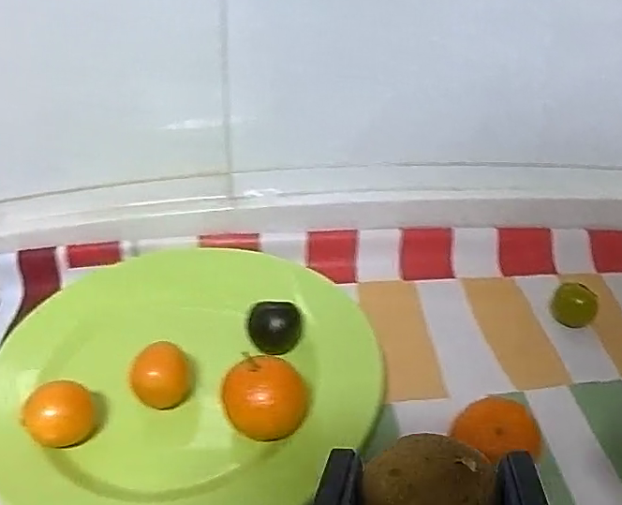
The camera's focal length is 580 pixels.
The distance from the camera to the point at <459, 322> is 33.7 centimetres.
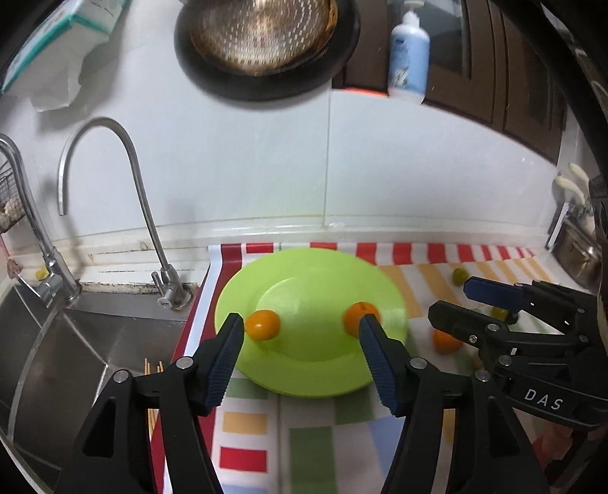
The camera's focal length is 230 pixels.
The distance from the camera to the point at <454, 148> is 28.2 centimetres.
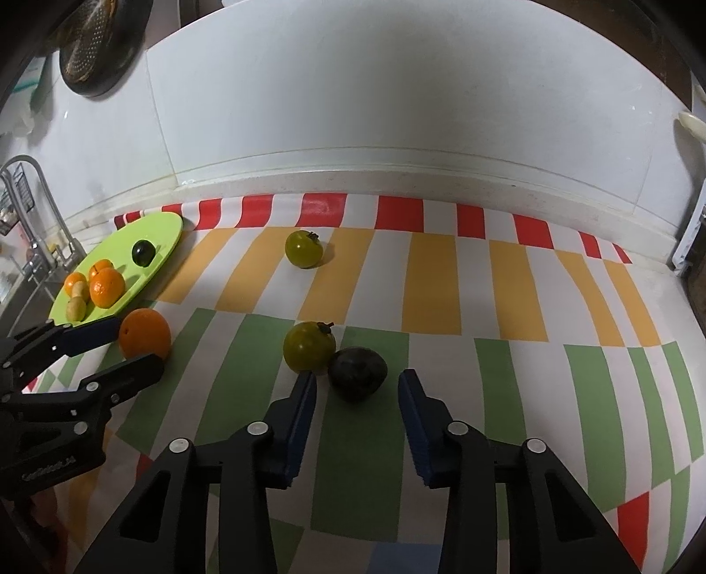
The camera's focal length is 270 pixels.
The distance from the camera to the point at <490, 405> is 12.2 centimetres.
